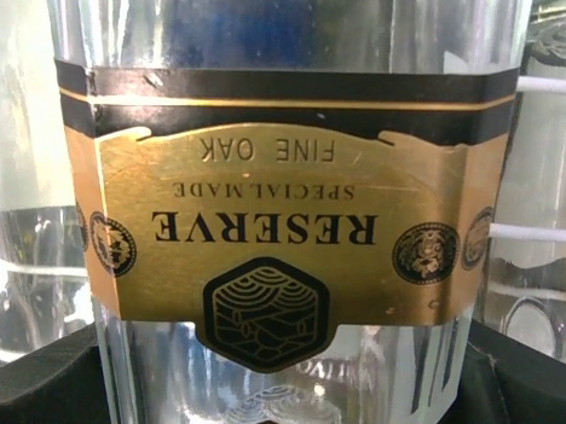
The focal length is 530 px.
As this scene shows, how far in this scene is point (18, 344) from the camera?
20.0cm

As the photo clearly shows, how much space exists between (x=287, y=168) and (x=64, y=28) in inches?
1.23

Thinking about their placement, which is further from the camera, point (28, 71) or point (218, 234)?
point (28, 71)

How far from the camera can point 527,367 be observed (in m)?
0.080

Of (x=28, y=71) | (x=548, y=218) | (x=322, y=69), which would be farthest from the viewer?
(x=548, y=218)

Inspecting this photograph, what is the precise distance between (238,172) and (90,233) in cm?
2.3

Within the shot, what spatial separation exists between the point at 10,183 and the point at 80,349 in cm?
12.6

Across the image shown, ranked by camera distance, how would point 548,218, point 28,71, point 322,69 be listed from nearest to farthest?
1. point 322,69
2. point 28,71
3. point 548,218

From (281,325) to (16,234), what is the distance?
6.30 inches

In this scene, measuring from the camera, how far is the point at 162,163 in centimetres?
6.6

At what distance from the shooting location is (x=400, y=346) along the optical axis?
7.5 centimetres

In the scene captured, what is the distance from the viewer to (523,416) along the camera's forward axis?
6.7 centimetres

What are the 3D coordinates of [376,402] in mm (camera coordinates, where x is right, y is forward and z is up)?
(14, 79, -29)

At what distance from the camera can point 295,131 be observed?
0.064 metres

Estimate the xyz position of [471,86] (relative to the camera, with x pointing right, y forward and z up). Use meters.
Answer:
(0.022, 0.062, 0.015)

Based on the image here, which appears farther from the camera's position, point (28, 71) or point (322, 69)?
point (28, 71)

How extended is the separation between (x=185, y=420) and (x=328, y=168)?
46 millimetres

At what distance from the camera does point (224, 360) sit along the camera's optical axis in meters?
0.076

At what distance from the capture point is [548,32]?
17.8cm

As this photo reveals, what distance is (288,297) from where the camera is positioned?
72mm

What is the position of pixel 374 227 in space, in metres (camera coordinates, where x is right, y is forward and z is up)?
(0.012, 0.068, -0.002)

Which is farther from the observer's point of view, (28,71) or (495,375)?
(28,71)
